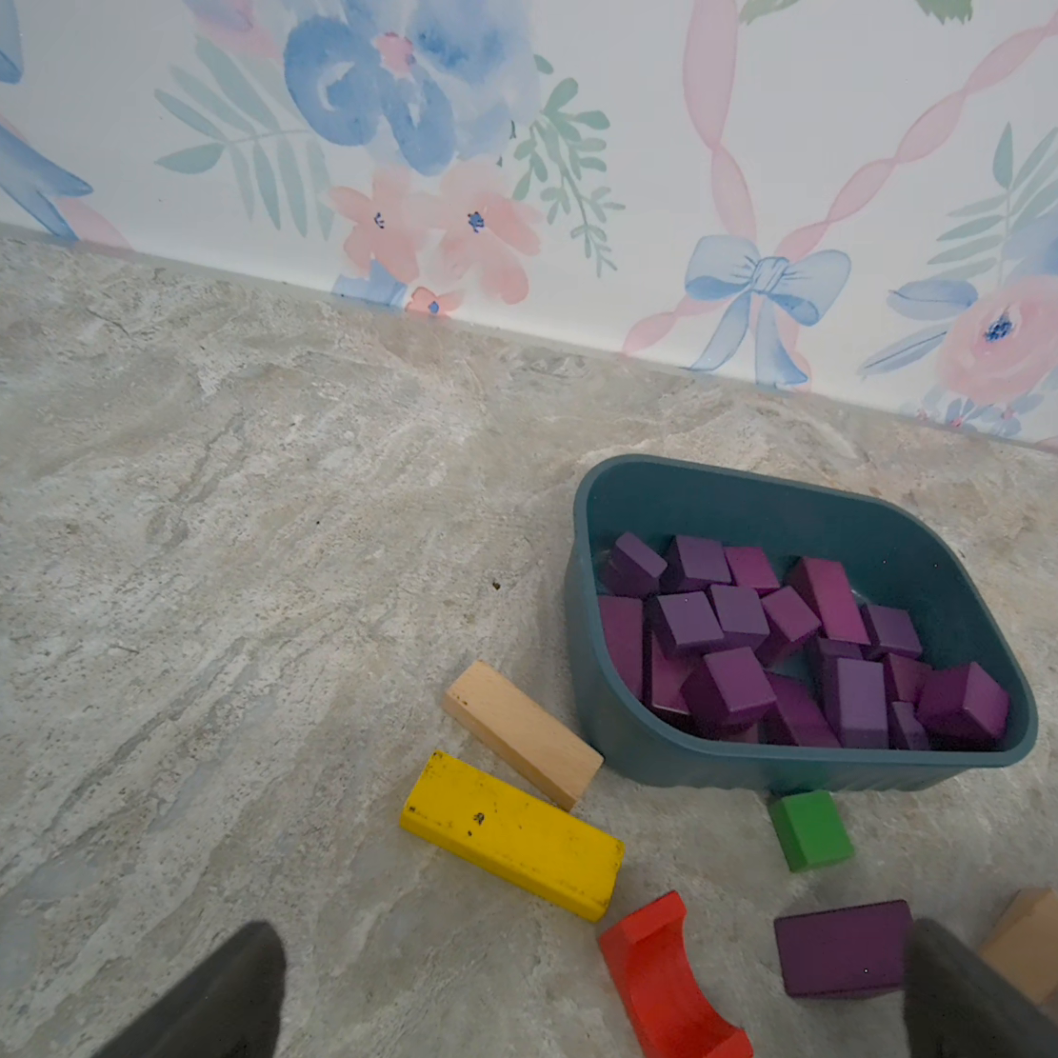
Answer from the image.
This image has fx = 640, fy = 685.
Q1. Would shifting the yellow bar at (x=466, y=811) to the right, in the camera's view, reduce its clearance from the red arch block at (x=694, y=1045)?
A1. yes

Q2. If I drag the yellow bar straight away from the purple brick at (x=840, y=949), which way does it move in the image, left or right?
A2. left

Q3. If a scanner read this picture from top to bottom, which of the green block at (x=814, y=843) or the red arch block at (x=694, y=1045) would get scanned first?
A3. the green block

Q4. If the photo is cropped starting at the lower edge, would the red arch block at (x=694, y=1045) be removed before the green block at (x=814, y=843)?
A4. yes

Q5. In a list sorted by increasing x-coordinate, would an object exactly at the image centre come after or before the red arch block at (x=694, y=1045)?
A5. before

